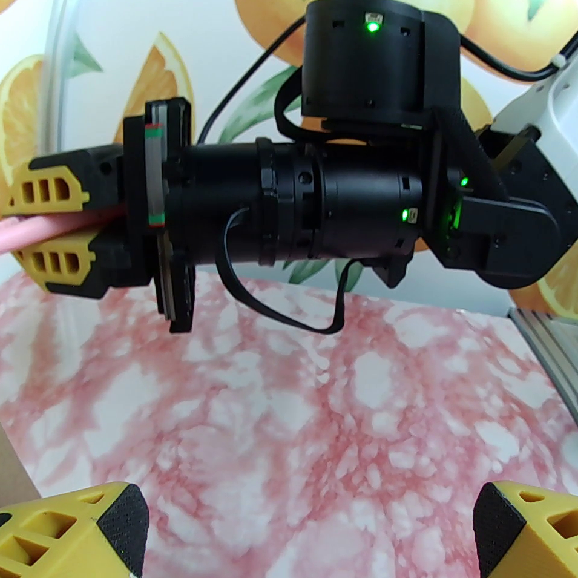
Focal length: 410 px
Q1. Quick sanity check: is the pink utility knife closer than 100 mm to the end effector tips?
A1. No

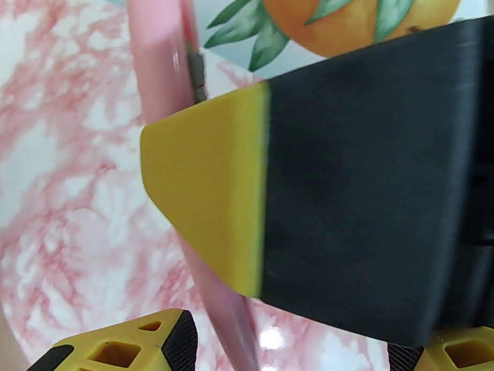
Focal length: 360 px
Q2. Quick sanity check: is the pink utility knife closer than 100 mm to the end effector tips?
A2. Yes

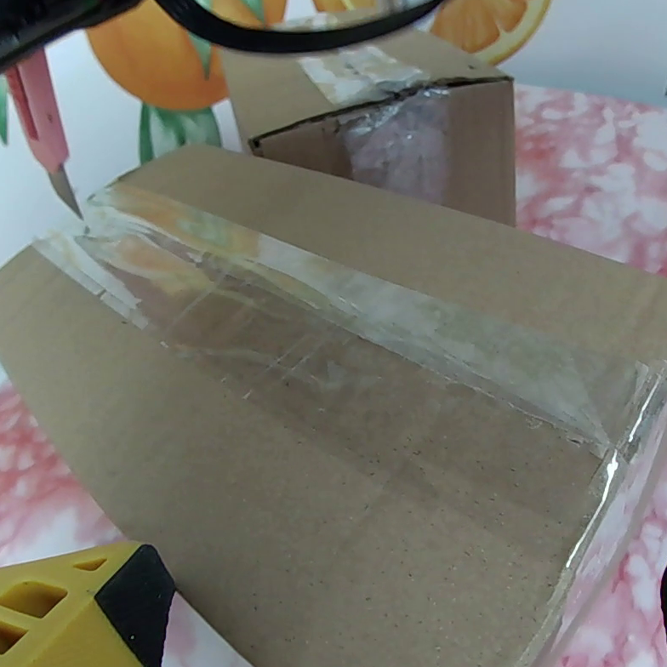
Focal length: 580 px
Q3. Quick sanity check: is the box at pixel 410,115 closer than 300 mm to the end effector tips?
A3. Yes

